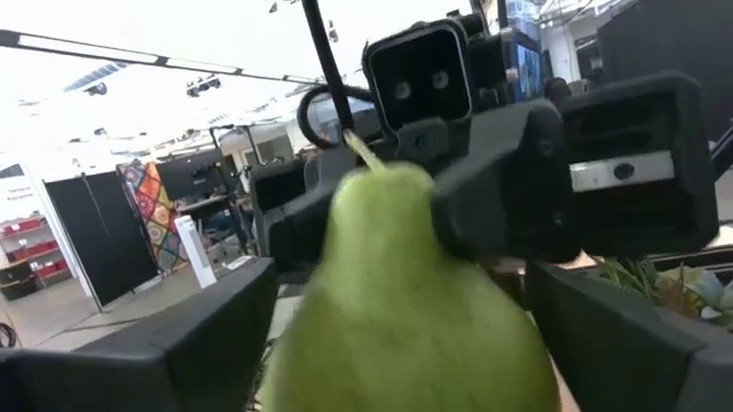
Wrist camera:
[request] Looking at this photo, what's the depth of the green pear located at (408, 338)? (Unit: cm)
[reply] 7.5 centimetres
